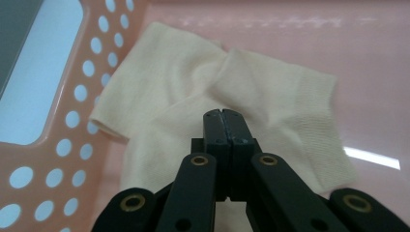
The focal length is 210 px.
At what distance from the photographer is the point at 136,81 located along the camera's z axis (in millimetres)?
133

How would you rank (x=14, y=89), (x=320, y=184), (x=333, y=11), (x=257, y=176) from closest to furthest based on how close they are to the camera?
(x=257, y=176) → (x=320, y=184) → (x=333, y=11) → (x=14, y=89)

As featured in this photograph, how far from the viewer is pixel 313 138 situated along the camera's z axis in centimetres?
11.5

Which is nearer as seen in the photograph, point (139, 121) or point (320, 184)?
point (320, 184)

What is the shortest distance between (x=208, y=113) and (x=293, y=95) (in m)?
0.060

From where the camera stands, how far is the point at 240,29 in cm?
15.0

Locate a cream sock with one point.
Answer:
(203, 82)

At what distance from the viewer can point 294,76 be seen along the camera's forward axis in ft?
0.427

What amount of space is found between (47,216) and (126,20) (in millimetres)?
125

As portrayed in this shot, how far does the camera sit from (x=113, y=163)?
0.135 meters

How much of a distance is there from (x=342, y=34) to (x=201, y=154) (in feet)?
0.423

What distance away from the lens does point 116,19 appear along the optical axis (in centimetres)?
13.6

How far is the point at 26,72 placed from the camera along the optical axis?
176mm

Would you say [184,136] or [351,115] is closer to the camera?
[184,136]

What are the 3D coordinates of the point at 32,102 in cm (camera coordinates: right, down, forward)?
(-13.7, -1.1, 16.6)

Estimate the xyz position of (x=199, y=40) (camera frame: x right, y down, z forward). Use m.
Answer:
(-0.003, -0.050, 0.140)

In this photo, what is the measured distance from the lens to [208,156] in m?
0.072

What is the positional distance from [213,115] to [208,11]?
0.101 meters
